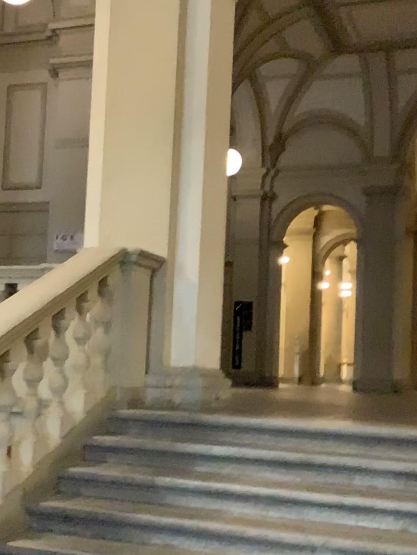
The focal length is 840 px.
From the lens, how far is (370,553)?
12.4 ft

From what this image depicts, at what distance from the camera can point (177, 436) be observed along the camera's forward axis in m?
4.97

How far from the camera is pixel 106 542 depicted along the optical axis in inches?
156

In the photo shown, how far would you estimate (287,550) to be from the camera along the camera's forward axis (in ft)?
12.6

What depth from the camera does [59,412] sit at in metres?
4.73

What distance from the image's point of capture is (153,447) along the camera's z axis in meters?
4.84
